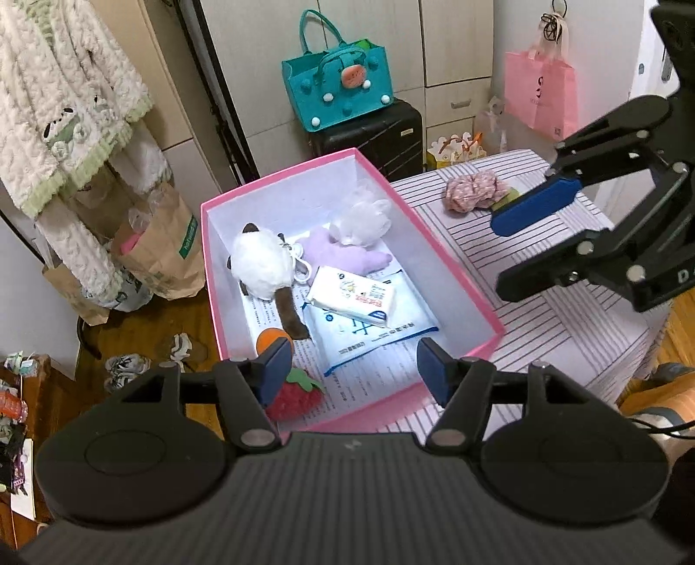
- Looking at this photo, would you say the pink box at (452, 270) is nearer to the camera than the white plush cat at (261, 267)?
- Yes.
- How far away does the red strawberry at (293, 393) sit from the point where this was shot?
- 279 mm.
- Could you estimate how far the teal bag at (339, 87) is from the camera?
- 819 mm.
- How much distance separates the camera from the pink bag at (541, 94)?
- 837 mm.
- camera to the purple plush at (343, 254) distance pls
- 375 mm.
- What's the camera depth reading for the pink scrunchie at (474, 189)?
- 404 mm.
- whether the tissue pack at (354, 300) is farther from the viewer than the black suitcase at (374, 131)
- No.
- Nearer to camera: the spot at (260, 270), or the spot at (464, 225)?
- The spot at (260, 270).
